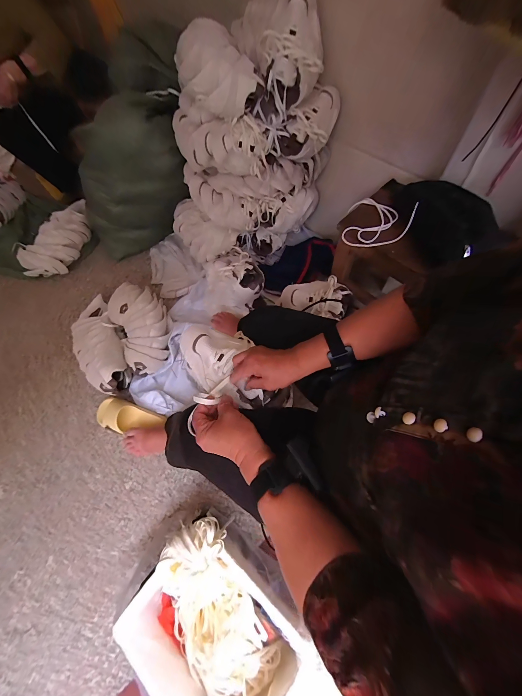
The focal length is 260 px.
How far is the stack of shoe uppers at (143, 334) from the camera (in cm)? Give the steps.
Endpoints: (123, 283), (158, 370)
Physical span ≈ 34.2 cm
Apparent span = √((158 - 123)² + (370 - 283)²) = 94 px
Depth = focal length × physical span / apparent span = 260 × 34.2 / 94 = 94.6 cm
